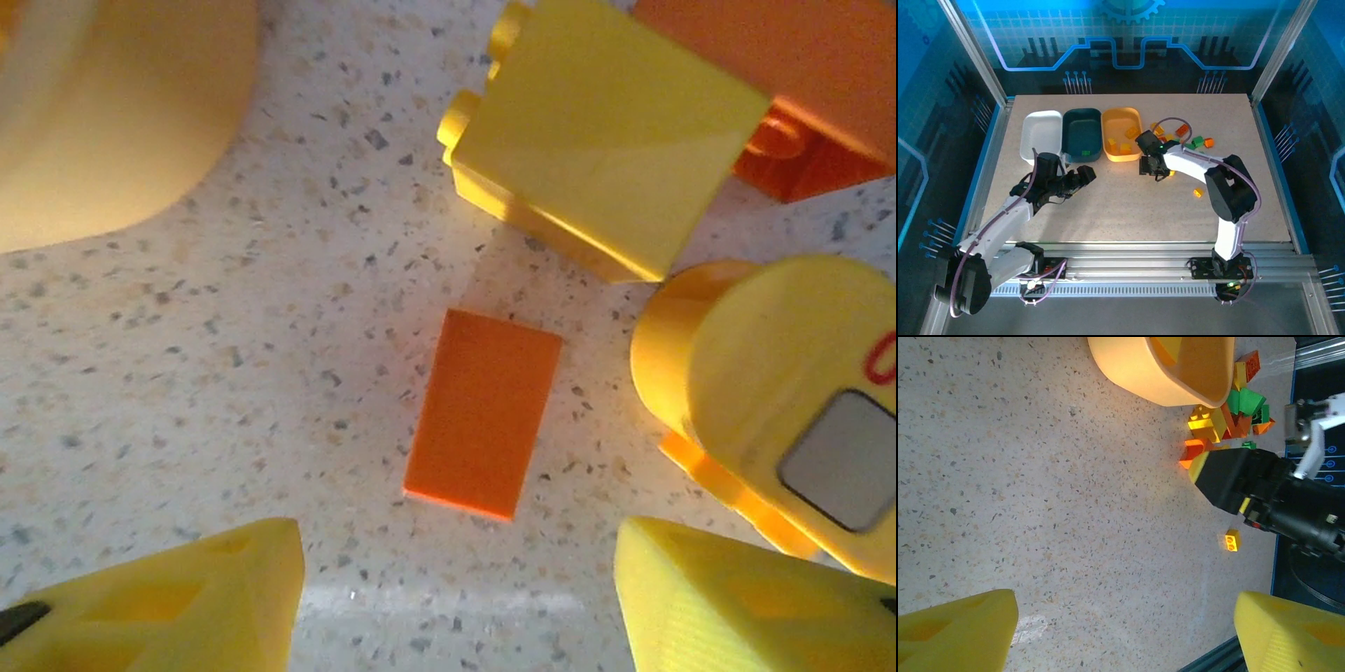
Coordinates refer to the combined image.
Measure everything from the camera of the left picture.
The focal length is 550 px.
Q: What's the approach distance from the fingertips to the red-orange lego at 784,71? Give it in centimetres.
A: 2.2 centimetres
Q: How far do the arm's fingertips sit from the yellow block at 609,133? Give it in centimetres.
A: 7.1 centimetres
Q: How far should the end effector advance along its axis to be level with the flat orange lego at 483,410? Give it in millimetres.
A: 6 millimetres
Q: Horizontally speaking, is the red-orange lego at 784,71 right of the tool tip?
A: Yes
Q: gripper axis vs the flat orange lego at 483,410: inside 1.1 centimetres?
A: No
